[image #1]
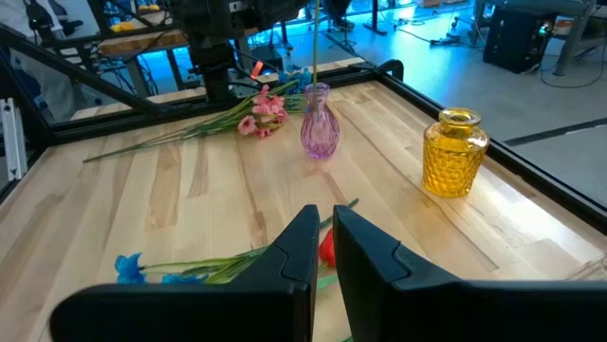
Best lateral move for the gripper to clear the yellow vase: left.
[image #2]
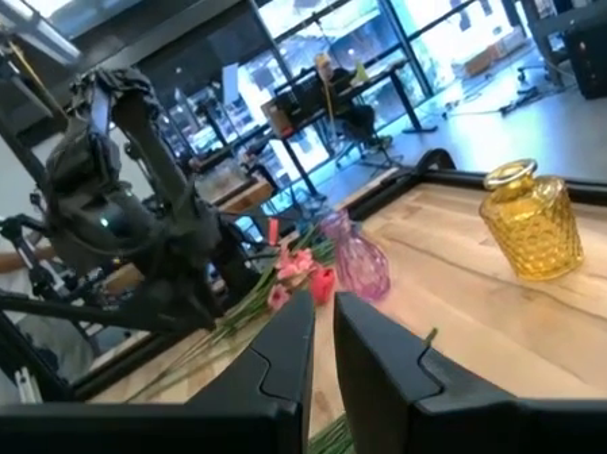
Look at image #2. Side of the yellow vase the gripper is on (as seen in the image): left
